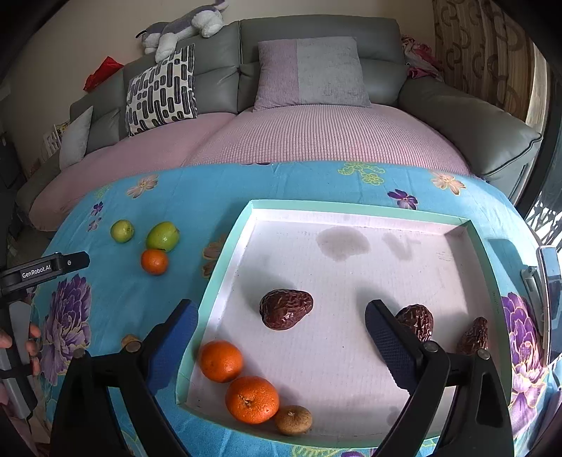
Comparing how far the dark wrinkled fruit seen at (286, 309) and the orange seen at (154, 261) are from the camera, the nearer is the dark wrinkled fruit.
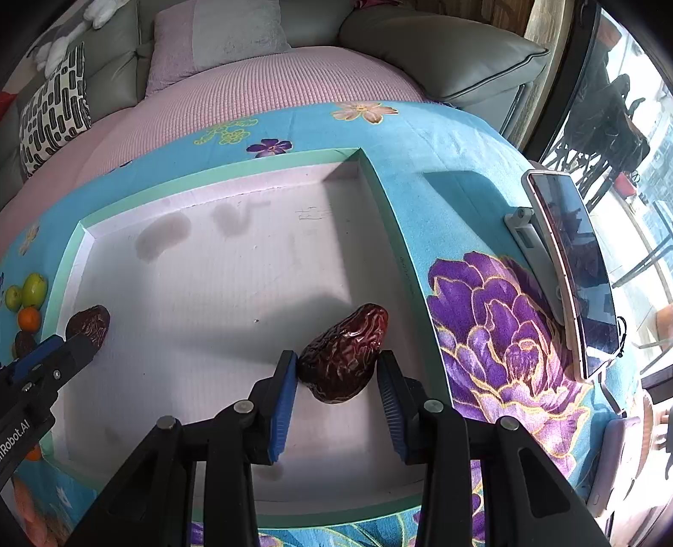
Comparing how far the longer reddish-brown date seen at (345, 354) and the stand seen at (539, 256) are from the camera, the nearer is the longer reddish-brown date.
